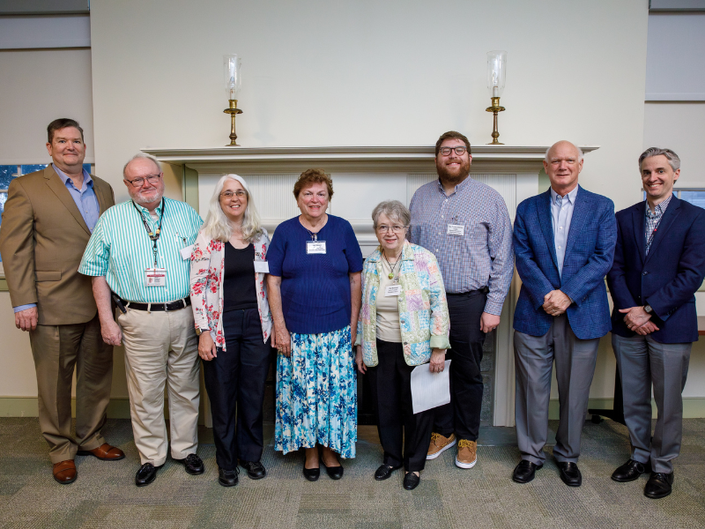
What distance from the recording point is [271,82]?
2944 millimetres

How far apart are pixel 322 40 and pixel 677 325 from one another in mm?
2678

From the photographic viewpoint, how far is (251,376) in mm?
2315

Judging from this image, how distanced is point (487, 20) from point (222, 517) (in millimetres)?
3303

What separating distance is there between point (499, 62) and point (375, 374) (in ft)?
6.58

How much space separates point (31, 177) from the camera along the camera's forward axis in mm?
2437

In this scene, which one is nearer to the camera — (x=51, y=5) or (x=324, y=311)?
(x=324, y=311)

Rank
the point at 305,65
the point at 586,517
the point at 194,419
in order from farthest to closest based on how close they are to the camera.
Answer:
the point at 305,65
the point at 194,419
the point at 586,517

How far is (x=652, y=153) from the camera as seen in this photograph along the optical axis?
2.22 m

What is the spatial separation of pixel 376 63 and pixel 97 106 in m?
1.93

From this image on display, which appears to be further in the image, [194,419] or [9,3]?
[9,3]

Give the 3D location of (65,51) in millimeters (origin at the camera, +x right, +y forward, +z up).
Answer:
(-2073, 3133, 1537)

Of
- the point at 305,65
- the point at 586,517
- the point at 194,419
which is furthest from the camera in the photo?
the point at 305,65

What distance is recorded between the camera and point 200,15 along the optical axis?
2931 millimetres

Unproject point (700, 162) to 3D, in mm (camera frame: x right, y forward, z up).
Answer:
(2519, 3175, 738)

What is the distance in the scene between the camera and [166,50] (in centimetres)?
296

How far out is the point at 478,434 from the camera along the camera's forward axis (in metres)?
2.77

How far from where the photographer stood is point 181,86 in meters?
2.98

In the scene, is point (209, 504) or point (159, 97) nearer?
point (209, 504)

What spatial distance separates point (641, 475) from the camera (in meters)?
2.39

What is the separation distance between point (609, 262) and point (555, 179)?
51cm

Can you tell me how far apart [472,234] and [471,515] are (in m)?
1.39

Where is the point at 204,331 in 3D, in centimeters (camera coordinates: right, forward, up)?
(-76, 223, -35)
